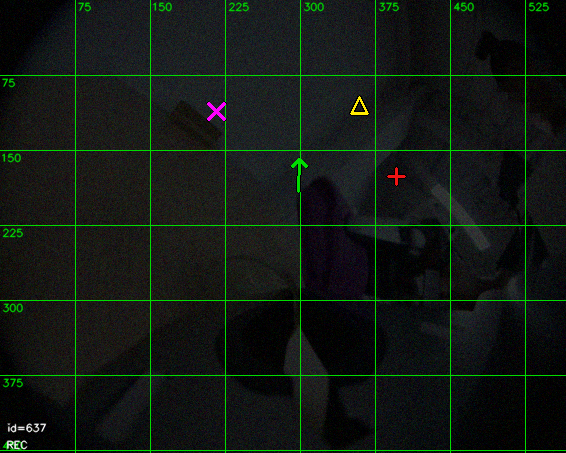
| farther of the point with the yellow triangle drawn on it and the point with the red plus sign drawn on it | point with the red plus sign drawn on it |
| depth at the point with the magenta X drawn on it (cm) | 50.3 |
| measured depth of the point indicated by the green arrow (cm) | 99.8 |
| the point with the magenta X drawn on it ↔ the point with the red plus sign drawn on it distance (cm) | 354.0 |
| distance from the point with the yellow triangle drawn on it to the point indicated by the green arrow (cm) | 72.2 |
